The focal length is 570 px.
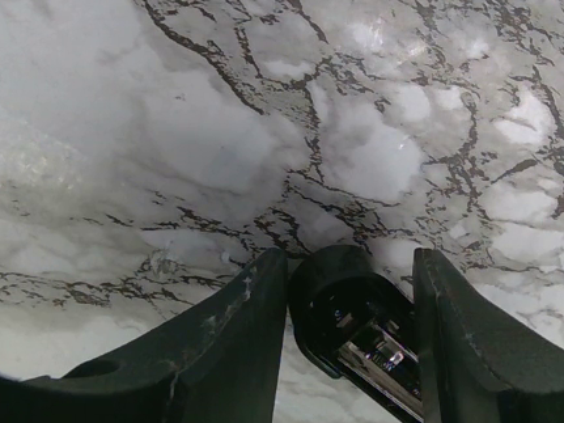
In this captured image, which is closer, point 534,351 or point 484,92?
point 534,351

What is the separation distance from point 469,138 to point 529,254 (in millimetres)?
48

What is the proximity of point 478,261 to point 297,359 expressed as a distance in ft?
0.203

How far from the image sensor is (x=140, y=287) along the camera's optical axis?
153 mm

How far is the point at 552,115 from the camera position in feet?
0.502

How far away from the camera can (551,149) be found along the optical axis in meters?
0.157

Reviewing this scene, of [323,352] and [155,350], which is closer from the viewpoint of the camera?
[155,350]

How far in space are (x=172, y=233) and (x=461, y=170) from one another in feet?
0.261

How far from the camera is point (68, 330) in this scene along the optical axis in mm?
154

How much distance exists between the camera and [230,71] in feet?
0.442

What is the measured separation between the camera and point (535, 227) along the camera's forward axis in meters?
0.167

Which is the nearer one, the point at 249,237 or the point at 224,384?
the point at 224,384

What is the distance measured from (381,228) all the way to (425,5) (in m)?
0.061

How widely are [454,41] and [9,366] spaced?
0.139 metres

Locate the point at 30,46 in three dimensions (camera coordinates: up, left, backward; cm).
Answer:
(3.5, 5.2, -12.7)

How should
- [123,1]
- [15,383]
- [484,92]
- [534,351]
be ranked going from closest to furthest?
[15,383] → [534,351] → [123,1] → [484,92]

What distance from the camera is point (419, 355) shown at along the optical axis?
0.135 m

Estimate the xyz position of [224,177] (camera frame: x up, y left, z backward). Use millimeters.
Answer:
(9, 14, -145)

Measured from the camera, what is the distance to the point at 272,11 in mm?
131

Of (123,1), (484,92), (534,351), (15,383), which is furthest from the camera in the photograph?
(484,92)

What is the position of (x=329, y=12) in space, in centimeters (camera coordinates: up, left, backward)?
(4.7, -1.1, -13.3)

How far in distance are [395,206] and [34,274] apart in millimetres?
92

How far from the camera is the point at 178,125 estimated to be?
0.138 m
